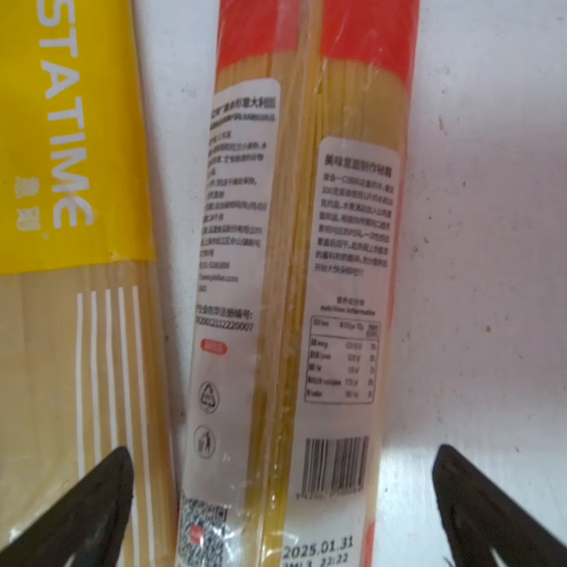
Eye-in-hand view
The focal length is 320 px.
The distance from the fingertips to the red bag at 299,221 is 7.7 cm.
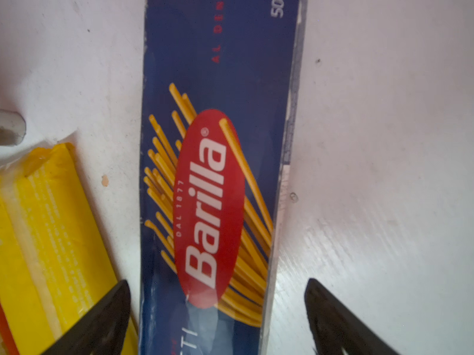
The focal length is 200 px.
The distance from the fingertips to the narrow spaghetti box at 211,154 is 6.0 cm.
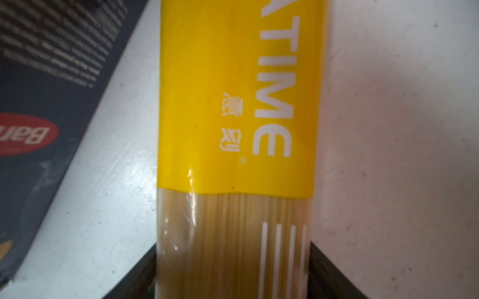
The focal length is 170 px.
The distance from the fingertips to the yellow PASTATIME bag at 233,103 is 7.3 cm.
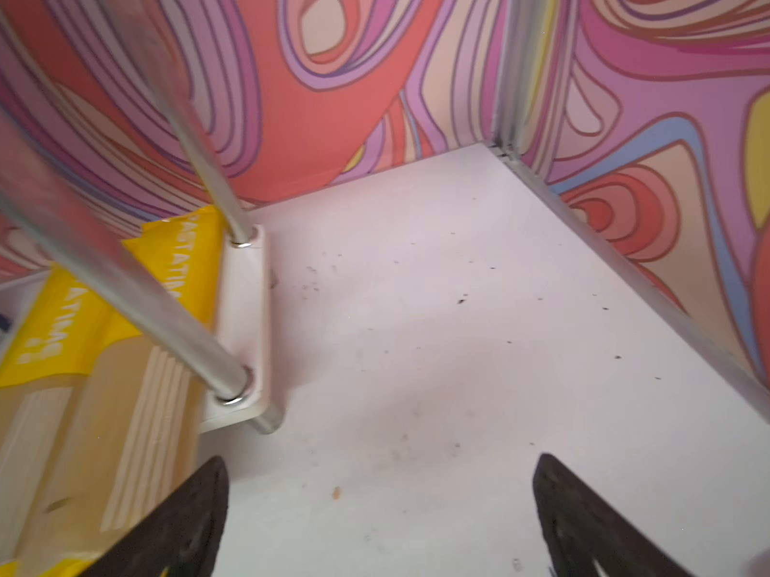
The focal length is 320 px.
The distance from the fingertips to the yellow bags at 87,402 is 21.6 cm.
